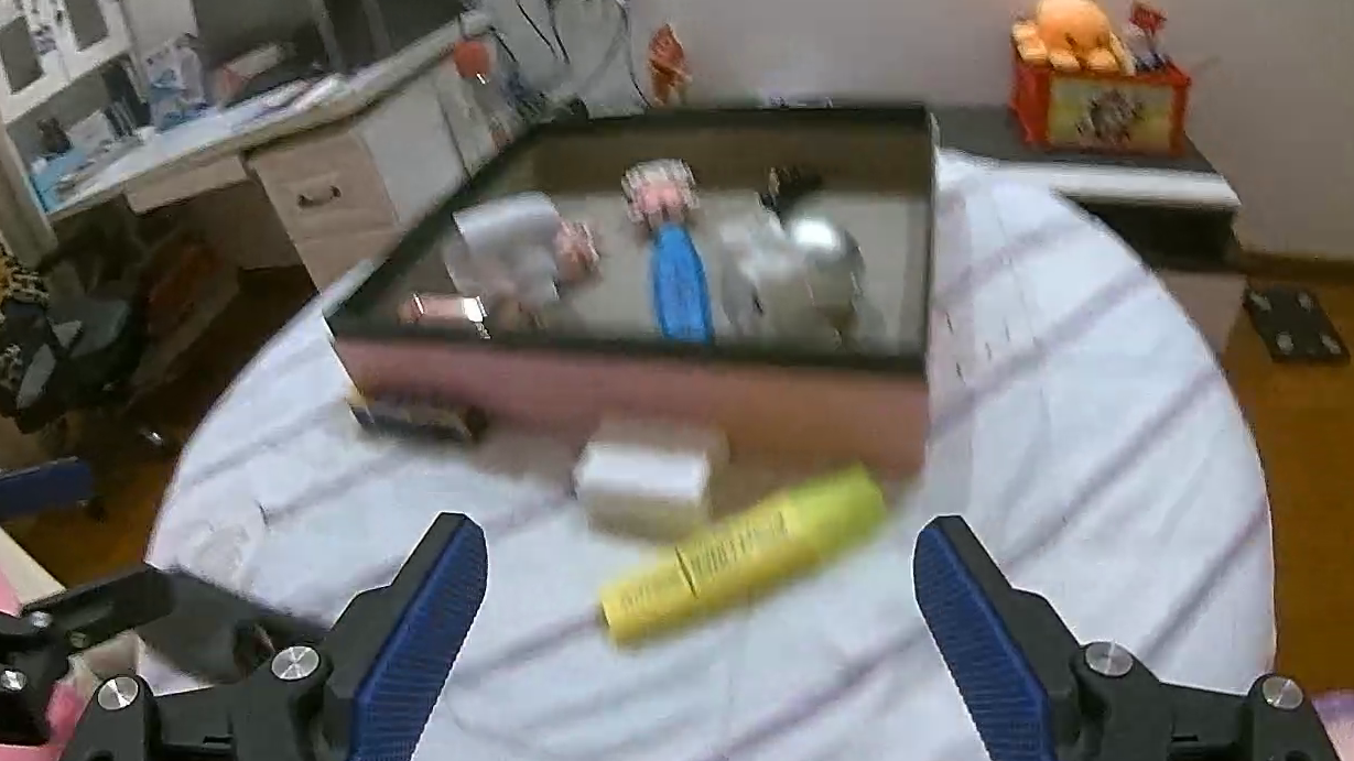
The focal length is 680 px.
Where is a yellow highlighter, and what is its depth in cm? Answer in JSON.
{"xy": [744, 554], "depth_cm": 21.8}
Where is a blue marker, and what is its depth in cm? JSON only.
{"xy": [678, 279], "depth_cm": 34.0}
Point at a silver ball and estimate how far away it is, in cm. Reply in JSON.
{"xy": [826, 257], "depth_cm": 29.0}
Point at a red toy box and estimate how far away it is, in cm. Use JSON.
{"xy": [1096, 108], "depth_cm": 100.8}
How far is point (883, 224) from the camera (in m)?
0.38
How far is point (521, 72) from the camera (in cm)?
142.8
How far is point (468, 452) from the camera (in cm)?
29.6
